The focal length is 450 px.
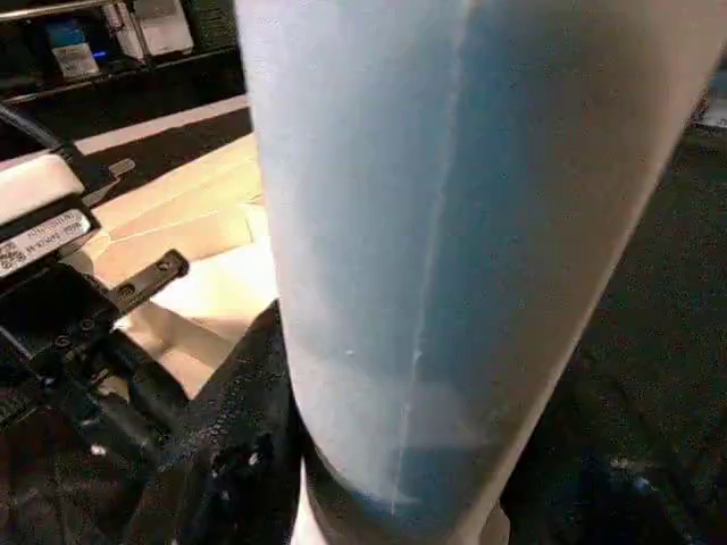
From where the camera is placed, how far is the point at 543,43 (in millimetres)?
35

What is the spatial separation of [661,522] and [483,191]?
0.05 m

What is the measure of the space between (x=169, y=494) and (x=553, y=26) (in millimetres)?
68

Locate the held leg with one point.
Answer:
[454, 227]

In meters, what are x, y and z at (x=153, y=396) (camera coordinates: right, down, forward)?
(-0.110, 0.065, 0.228)

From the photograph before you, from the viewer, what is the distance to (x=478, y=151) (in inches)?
1.53

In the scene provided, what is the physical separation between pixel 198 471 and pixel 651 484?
0.06 m

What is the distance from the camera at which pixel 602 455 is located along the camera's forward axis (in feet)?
0.20

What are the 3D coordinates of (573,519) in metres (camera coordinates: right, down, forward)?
(0.032, 0.038, 0.067)

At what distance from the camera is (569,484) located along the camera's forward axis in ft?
0.22

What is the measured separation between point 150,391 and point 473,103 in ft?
0.79

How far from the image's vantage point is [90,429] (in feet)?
0.73

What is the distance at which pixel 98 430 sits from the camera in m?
0.22

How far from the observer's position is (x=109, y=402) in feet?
0.73

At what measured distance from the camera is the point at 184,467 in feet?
0.20
